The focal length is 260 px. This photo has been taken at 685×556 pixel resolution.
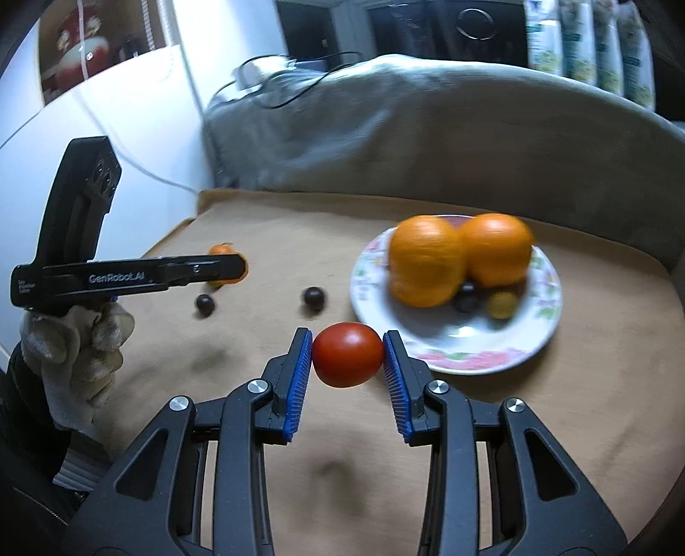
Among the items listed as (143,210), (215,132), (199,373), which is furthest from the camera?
(215,132)

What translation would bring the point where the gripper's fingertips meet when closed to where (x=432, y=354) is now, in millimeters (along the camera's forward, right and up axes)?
(36, 58, -20)

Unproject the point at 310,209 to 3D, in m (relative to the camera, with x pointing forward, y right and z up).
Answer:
(0.389, -0.050, 0.092)

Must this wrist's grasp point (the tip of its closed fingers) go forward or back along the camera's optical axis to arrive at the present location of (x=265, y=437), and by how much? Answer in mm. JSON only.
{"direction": "back", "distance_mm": 66}

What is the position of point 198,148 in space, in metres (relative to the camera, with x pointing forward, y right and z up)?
(0.452, -0.305, 0.258)

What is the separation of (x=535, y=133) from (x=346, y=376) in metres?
0.282

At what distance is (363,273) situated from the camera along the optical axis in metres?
0.231

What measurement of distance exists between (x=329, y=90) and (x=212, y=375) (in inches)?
13.67

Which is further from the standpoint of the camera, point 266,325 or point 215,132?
point 215,132

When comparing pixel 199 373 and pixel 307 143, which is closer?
pixel 199 373

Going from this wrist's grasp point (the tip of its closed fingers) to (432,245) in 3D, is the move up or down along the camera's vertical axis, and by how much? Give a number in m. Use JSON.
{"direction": "up", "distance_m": 0.054}

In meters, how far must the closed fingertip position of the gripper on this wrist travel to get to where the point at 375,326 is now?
0.059

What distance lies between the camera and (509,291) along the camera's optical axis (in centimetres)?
18.8

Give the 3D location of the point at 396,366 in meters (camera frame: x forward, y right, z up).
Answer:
(0.090, 0.019, -0.035)

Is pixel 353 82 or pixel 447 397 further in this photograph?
pixel 353 82

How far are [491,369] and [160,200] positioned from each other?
56.3 cm

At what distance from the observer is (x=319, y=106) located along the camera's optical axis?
0.976 feet

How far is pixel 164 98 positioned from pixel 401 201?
48.9 centimetres

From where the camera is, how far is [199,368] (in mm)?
214

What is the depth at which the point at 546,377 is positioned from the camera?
0.142 m

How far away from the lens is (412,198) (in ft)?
1.039

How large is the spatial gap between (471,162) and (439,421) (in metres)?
0.272

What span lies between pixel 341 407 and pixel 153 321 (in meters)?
0.270

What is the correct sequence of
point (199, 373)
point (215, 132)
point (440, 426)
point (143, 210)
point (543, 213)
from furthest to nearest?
1. point (215, 132)
2. point (143, 210)
3. point (543, 213)
4. point (199, 373)
5. point (440, 426)

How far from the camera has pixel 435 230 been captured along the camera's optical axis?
18.1cm

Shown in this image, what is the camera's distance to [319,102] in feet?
0.962

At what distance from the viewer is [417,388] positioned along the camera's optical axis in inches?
2.94
